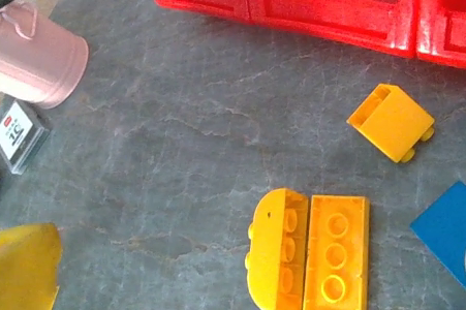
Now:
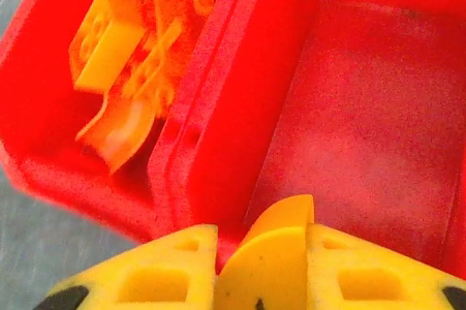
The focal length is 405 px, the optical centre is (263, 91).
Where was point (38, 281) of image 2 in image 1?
[164, 69]
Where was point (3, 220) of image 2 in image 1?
[146, 40]
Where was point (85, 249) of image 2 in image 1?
[193, 47]
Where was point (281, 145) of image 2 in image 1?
out of view
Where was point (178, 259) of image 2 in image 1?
on the gripper
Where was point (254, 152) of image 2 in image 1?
out of view
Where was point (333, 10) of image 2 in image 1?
out of view
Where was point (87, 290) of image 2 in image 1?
on the gripper
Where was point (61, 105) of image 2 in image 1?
out of view
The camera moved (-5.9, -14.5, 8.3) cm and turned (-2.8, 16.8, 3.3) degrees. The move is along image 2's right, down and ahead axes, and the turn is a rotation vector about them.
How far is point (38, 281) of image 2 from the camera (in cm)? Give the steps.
In image 1: (164, 69)
Lens distortion: small
Corrected for the turn = (164, 69) rotated by (2.8, -16.8, -3.3) degrees = (21, 55)
Disparity in y = 55 - 281 = -226 px
Pixels from centre = 55 - 91 = -36 px
Depth = (focal length * move down - pixels from centre * move ahead) / disparity = (405 * (-14.5) - (-36) * 8.3) / (-226) = (-5872.5 - (-298.8)) / (-226) = -5573.7 / (-226) = 24.7 cm
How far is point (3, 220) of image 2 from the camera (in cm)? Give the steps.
In image 1: (146, 40)
Lens distortion: small
Corrected for the turn = (146, 40) rotated by (2.8, -16.8, -3.3) degrees = (-5, 22)
Disparity in y = 22 - 220 = -198 px
Pixels from centre = 22 - 91 = -69 px
Depth = (focal length * move down - pixels from centre * move ahead) / disparity = (405 * (-14.5) - (-69) * 8.3) / (-198) = (-5872.5 - (-572.7)) / (-198) = -5299.8 / (-198) = 26.8 cm
